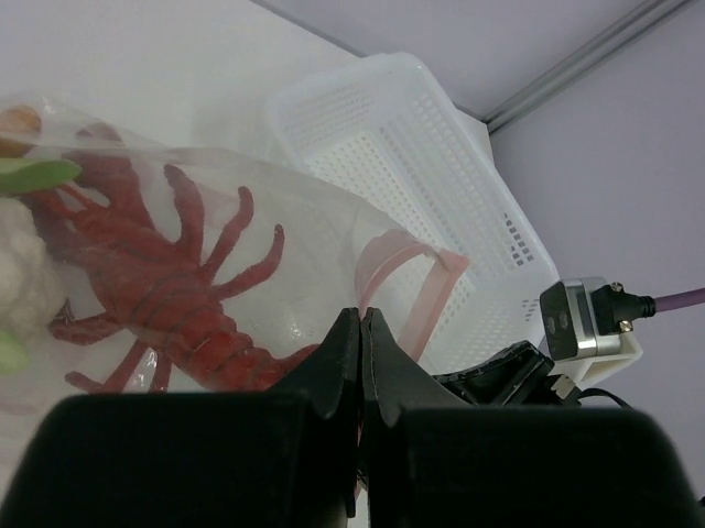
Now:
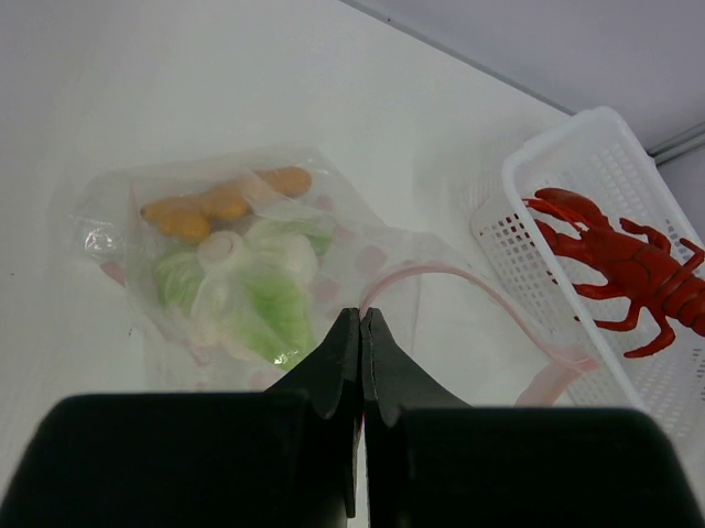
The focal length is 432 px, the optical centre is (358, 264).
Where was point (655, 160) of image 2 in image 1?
[488, 126]
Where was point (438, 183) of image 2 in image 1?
[225, 134]
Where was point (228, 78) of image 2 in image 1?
out of view
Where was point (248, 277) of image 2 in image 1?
out of view
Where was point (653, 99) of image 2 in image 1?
[474, 61]
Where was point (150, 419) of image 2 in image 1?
on the gripper
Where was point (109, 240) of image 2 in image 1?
out of view
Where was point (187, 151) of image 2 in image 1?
out of view
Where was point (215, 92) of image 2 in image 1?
out of view
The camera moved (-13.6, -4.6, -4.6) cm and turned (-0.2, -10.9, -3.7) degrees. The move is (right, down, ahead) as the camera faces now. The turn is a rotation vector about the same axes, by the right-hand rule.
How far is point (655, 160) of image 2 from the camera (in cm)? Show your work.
Match in image 1: (488, 126)
Lens distortion: small
Without the rotation = (488, 126) rotated by (0.2, 10.9, 3.7) degrees = (594, 125)
Parallax in x = 594 - 655 = -61 px
Pixels from centre = 594 - 358 = 236 px
Depth = (focal length * move right - pixels from centre * move ahead) / parallax = (432 * (-13.6) - 236 * (-4.6)) / (-61) = (-5875.2 - (-1085.6)) / (-61) = -4789.6 / (-61) = 78.5 cm
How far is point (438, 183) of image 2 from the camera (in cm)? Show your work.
Match in image 1: (225, 134)
Lens distortion: small
Without the rotation = (225, 134) rotated by (0.2, 10.9, 3.7) degrees = (319, 132)
Parallax in x = 319 - 438 = -119 px
Pixels from centre = 319 - 358 = -39 px
Depth = (focal length * move right - pixels from centre * move ahead) / parallax = (432 * (-13.6) - (-39) * (-4.6)) / (-119) = (-5875.2 - 179.4) / (-119) = -6054.6 / (-119) = 50.9 cm
